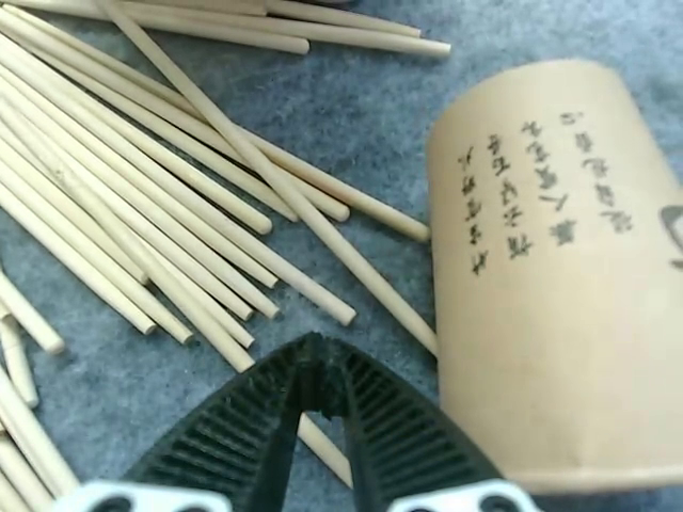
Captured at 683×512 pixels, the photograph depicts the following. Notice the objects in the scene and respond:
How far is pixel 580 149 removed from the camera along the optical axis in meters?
0.10

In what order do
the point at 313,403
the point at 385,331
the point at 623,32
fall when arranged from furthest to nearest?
the point at 623,32, the point at 385,331, the point at 313,403

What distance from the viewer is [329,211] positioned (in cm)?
15.7

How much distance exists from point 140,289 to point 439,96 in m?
0.12

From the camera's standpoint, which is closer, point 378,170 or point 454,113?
point 454,113

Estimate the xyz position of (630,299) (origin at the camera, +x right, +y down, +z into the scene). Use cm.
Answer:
(4.7, 0.7, 8.3)

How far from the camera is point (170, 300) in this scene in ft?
0.51

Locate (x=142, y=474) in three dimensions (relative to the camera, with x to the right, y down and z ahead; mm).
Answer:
(-35, 36, 80)

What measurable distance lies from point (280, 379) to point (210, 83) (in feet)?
0.40

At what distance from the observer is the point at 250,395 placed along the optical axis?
0.325ft

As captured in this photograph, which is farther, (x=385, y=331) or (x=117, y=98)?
(x=117, y=98)

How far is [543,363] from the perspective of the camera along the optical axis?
8.4 centimetres

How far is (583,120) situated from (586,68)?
0.059ft

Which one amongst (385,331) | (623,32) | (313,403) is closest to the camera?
(313,403)

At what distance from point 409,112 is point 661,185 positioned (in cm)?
9.1

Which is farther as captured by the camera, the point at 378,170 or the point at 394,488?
the point at 378,170

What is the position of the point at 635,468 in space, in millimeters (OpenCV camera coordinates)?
(43, 32, 73)

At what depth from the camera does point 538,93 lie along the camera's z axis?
0.11 meters

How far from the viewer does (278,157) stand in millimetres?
163

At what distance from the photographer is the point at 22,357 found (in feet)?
0.50

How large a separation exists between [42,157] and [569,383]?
6.83 inches

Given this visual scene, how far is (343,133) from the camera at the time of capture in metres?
0.17

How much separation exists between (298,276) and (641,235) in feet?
0.31
